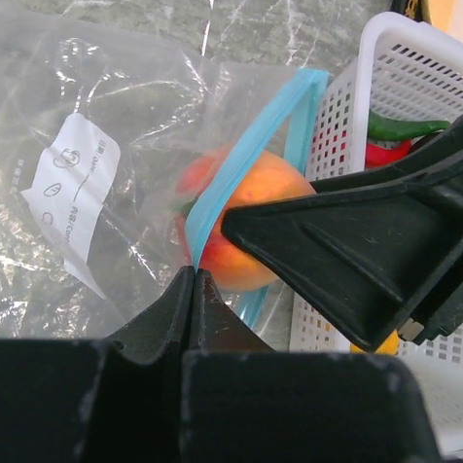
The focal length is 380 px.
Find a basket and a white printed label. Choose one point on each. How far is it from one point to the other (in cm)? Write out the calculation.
Basket: pixel (420, 74), depth ≈ 35.5 cm
White printed label: pixel (76, 170), depth ≈ 28.8 cm
Gap in the image plane ≈ 31.7 cm
Depth gap = 35.5 - 28.8 = 6.7 cm
Straight-line distance = √(gap in the image plane² + depth gap²) = √(31.7² + 6.7²) = 32.4 cm
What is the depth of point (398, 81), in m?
0.366
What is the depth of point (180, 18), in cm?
32.7
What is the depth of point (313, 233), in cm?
15.1
